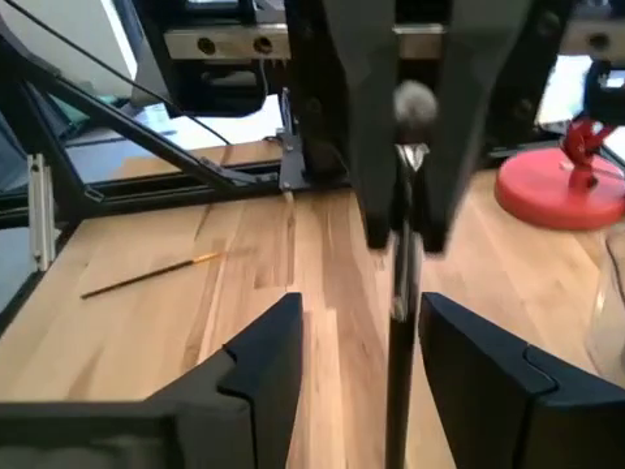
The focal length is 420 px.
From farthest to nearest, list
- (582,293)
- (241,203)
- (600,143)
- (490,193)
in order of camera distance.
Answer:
(241,203) > (490,193) > (600,143) > (582,293)

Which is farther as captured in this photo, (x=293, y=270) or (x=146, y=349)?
(x=293, y=270)

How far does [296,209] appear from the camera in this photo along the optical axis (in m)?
0.568

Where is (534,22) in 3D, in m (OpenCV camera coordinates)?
(0.057, -0.054, 0.105)

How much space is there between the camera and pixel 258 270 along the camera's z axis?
0.483m

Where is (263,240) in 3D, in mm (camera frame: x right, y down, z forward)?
(-60, 7, 525)

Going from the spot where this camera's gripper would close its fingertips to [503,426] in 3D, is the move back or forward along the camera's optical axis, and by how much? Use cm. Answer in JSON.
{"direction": "back", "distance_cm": 4.4}

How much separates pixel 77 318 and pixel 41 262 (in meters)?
0.134

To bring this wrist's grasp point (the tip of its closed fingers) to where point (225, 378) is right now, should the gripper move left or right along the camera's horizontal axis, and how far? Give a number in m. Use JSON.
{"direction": "left", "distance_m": 0.027}

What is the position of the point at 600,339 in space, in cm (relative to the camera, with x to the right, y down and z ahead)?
(24.6, 9.0, 34.9)

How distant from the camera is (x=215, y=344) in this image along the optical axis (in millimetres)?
409

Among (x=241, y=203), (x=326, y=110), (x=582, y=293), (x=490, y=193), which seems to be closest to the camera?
(x=326, y=110)

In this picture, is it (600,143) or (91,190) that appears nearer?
(600,143)

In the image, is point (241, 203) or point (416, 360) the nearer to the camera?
point (416, 360)

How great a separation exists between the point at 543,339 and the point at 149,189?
554 millimetres

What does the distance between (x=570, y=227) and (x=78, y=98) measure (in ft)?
1.942

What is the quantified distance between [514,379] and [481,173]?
0.560m

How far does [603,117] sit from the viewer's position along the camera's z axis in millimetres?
140

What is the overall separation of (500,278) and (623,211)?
17.0cm

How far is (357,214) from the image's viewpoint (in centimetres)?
54.1

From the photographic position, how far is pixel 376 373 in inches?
14.13

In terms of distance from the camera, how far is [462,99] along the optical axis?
0.307ft

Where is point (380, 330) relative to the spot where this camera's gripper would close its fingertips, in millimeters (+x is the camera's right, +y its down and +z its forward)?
(50, 71, 285)

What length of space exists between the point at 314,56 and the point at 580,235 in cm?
44.4

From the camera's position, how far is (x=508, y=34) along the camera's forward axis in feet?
0.320

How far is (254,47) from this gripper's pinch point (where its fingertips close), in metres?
0.092

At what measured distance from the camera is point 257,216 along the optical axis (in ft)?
1.860
